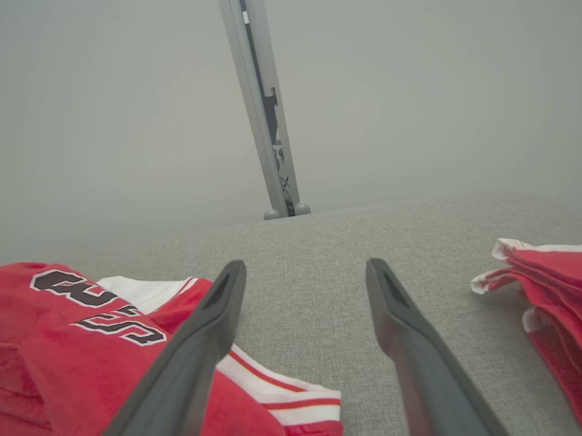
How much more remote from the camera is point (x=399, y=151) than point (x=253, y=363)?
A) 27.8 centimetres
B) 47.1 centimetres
B) 47.1 centimetres
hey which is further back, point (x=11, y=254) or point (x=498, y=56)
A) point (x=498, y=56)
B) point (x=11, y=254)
B) point (x=11, y=254)
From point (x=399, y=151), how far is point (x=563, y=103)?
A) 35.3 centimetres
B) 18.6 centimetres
A) 35.3 centimetres
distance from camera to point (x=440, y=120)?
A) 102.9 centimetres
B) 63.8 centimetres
B) 63.8 centimetres
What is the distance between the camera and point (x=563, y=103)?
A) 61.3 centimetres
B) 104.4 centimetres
A) 61.3 centimetres
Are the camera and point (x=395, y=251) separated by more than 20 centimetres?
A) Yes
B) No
A) Yes
